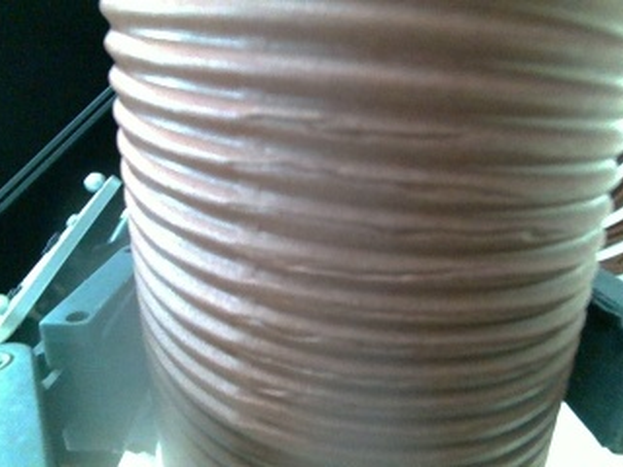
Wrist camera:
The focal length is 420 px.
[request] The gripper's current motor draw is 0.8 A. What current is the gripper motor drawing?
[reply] The gripper motor is drawing 0.8 A.
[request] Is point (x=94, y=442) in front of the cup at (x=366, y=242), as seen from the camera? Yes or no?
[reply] no
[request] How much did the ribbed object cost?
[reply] I can't tell its price from the photo.
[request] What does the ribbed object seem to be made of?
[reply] It seems to be made of corrugated paper or card.
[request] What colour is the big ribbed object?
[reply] The big ribbed object is brown.
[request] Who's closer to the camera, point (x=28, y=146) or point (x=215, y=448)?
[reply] point (x=215, y=448)
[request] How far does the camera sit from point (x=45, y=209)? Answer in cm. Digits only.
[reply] 111.1
